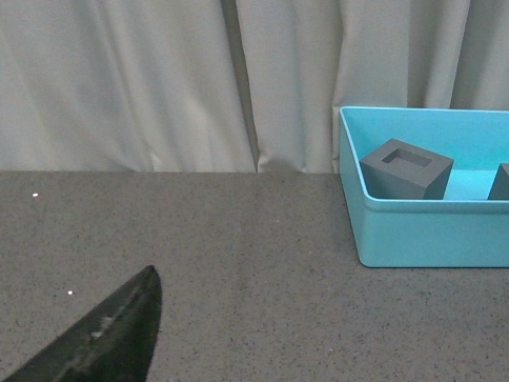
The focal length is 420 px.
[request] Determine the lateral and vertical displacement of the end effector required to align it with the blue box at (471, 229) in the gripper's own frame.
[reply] right 181 millimetres / down 183 millimetres
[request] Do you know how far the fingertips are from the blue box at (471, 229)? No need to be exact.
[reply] 387 millimetres
